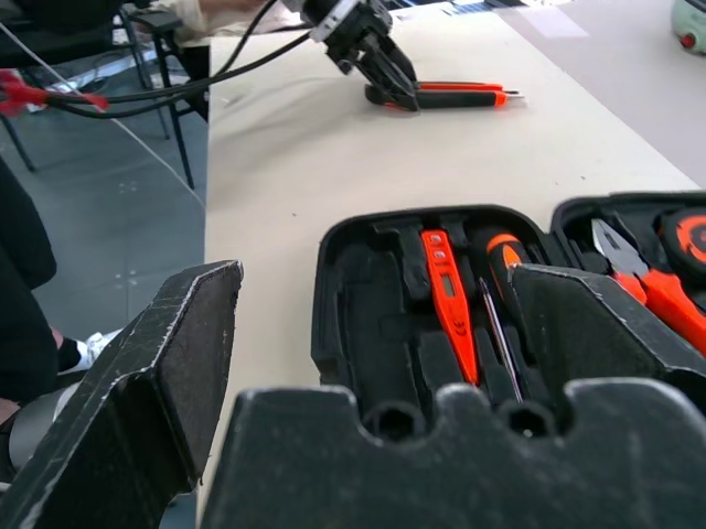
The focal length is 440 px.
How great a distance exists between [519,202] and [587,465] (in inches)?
12.49

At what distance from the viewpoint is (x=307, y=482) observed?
0.042 m

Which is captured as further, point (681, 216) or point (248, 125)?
point (248, 125)

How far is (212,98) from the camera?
1.537 feet

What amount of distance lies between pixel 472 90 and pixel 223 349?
42.1 centimetres

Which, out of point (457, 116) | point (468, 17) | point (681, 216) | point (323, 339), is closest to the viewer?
point (323, 339)

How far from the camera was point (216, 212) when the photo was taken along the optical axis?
0.343 m

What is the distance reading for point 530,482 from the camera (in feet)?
0.138

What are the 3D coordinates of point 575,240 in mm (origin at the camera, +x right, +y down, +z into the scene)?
(145, -12, 279)

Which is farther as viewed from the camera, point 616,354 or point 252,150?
point 252,150

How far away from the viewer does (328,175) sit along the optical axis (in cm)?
36.7

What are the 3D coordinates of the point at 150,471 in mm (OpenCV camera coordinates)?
(-28, 30, 61)

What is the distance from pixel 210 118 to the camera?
1.441 ft

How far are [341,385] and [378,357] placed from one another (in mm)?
38

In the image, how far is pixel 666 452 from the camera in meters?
0.045

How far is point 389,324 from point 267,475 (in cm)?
21.6

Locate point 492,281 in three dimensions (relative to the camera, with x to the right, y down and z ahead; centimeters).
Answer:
(8.6, 1.3, 26.1)

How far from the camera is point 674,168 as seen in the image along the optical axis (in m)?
0.357

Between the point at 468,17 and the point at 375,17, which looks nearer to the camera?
the point at 375,17

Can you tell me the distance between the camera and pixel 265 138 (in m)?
0.411

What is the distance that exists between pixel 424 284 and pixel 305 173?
6.47 inches

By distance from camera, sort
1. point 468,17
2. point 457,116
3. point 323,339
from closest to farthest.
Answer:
point 323,339, point 457,116, point 468,17

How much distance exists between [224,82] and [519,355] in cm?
43.0
